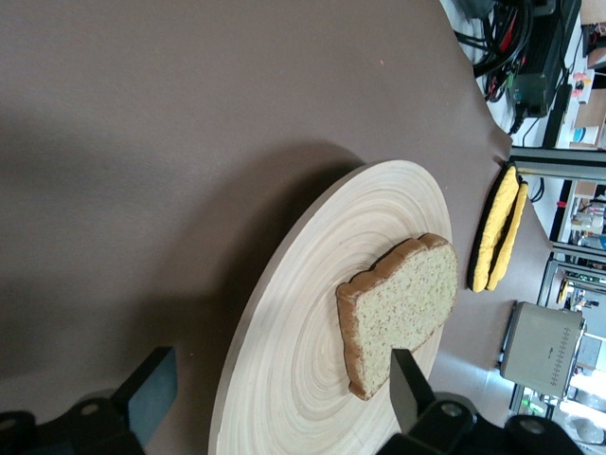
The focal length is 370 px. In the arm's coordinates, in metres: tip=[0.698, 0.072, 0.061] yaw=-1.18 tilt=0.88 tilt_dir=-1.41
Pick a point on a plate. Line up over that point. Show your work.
Plate: pixel (313, 285)
Spot straight below the gripper: (243, 349)
Gap right in the image ~ 0.080 m
Gap up in the image ~ 0.000 m
Image right, in the arm's axes = (cos(yaw), sin(yaw)) = (cos(-1.18), sin(-1.18)) = (0.381, -0.925)
Image up, in the arm's axes = (-sin(yaw), cos(yaw)) = (0.925, 0.381)
Move = gap right * image right + gap up * image up = 0.080 * (0.381, -0.925) + 0.000 * (0.925, 0.381) = (0.030, -0.074) m
New position = tip + move = (0.698, 0.072) + (0.030, -0.074) = (0.728, -0.002) m
Length of the move = sqrt(0.030**2 + (-0.074)**2) = 0.080 m
Lined up to begin with (within 0.02 m)? 0.080 >= 0.02, so no
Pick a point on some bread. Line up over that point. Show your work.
Bread: pixel (403, 308)
Spot straight below the gripper: (243, 349)
Gap right in the image ~ 0.180 m
Gap up in the image ~ -0.051 m, ignoring height (the point only appears above the landing spot because of the viewpoint)
Image right, in the arm's axes = (cos(yaw), sin(yaw)) = (cos(-1.18), sin(-1.18)) = (0.381, -0.925)
Image up, in the arm's axes = (-sin(yaw), cos(yaw)) = (0.925, 0.381)
Move = gap right * image right + gap up * image up = 0.180 * (0.381, -0.925) + (-0.051) * (0.925, 0.381) = (0.021, -0.186) m
New position = tip + move = (0.698, 0.072) + (0.021, -0.186) = (0.719, -0.114) m
Length of the move = sqrt(0.021**2 + (-0.186)**2) = 0.187 m
Lined up to begin with (within 0.02 m)? 0.187 >= 0.02, so no
